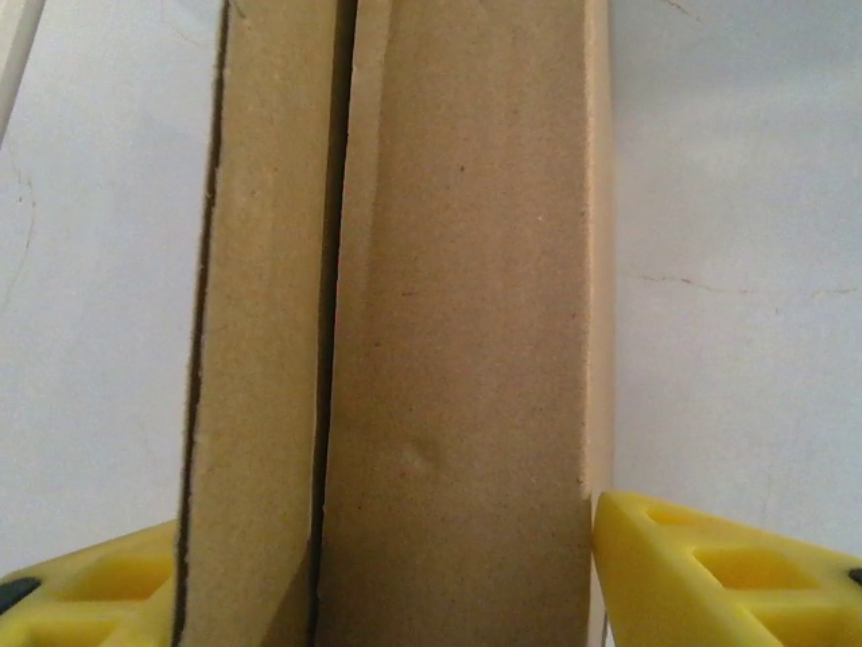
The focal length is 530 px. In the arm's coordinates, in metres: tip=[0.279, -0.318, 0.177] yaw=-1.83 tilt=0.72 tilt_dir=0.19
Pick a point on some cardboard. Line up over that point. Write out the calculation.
Cardboard: pixel (472, 427)
Spot straight below the gripper: (440, 519)
Error right in the image: about 0.006 m
Error up in the image: about 0.016 m
Image right, in the arm's axes = (cos(yaw), sin(yaw)) = (cos(-1.83), sin(-1.83)) = (-0.256, -0.967)
Image up, in the arm's axes = (-sin(yaw), cos(yaw)) = (0.967, -0.256)
Move = error right * image right + error up * image up = 0.006 * (-0.256, -0.967) + 0.016 * (0.967, -0.256) = (0.014, -0.010) m
Target = tip + move = (0.279, -0.318) + (0.014, -0.010) = (0.293, -0.328) m
Distance to move = sqrt(0.014^2 + (-0.010)^2) = 0.017 m
Lined up before moving (within 0.02 m)? 0.017 < 0.02, so yes
